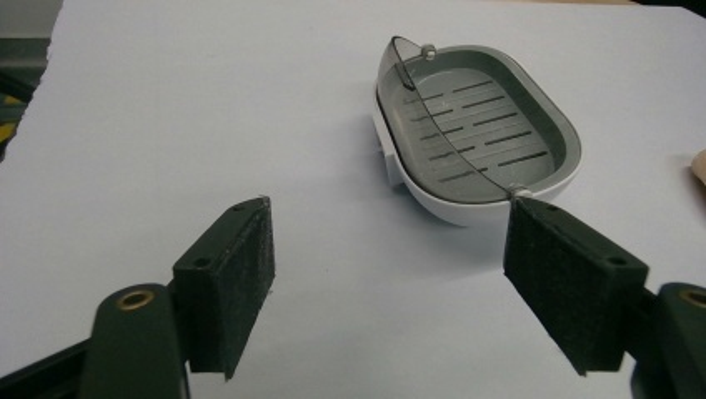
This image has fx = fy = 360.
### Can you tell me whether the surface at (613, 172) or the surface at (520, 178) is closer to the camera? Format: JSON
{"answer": "surface at (520, 178)"}

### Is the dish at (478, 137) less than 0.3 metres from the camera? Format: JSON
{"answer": true}

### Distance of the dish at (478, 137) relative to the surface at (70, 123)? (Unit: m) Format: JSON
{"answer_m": 0.237}

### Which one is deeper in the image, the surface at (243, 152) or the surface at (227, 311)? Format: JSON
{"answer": "surface at (243, 152)"}

